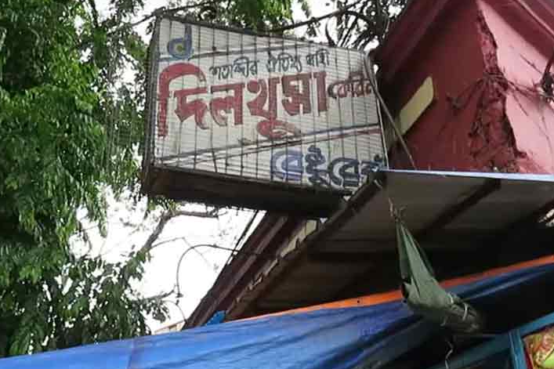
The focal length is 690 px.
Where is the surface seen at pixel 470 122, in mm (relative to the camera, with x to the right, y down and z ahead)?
(1370, -438, 4836)

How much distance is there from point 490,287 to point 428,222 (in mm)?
539

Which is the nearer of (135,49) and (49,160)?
(49,160)

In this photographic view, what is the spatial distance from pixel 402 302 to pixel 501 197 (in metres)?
0.76

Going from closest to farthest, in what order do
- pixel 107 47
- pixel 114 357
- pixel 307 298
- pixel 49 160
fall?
pixel 114 357 → pixel 307 298 → pixel 49 160 → pixel 107 47

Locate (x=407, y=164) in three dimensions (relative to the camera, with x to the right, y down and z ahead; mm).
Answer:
(1068, -160, 5581)

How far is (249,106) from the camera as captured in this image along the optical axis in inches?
212

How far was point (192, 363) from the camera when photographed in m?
3.34

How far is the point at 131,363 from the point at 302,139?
2511 millimetres

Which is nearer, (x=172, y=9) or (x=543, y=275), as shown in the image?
(x=543, y=275)

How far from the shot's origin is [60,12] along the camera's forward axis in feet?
24.7

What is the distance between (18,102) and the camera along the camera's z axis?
629 cm

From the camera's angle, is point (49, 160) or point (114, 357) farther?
point (49, 160)

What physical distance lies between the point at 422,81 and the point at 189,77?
1874 mm

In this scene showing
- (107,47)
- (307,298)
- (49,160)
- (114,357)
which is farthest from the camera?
(107,47)

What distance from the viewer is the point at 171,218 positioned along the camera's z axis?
40.1ft

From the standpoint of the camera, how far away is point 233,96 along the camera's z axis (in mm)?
5407

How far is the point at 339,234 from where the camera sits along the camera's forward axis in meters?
3.99

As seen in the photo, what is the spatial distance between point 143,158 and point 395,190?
230 cm

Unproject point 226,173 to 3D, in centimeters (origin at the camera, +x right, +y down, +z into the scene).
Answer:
(-36, -8, 494)

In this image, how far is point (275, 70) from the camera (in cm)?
561

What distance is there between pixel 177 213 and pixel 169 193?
7.07 m

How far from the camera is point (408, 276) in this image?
326 cm
